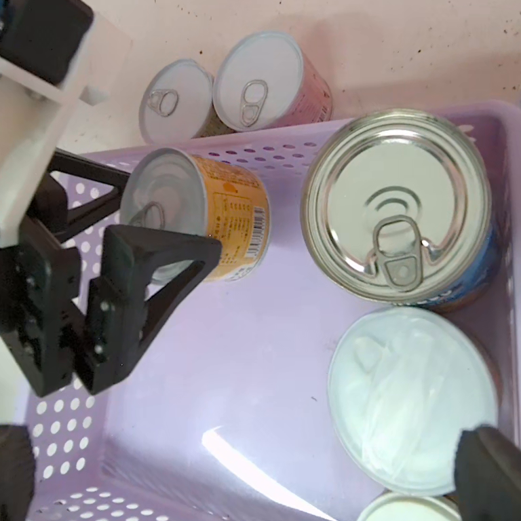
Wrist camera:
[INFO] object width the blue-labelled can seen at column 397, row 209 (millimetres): 89
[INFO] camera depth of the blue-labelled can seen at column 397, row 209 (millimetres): 214
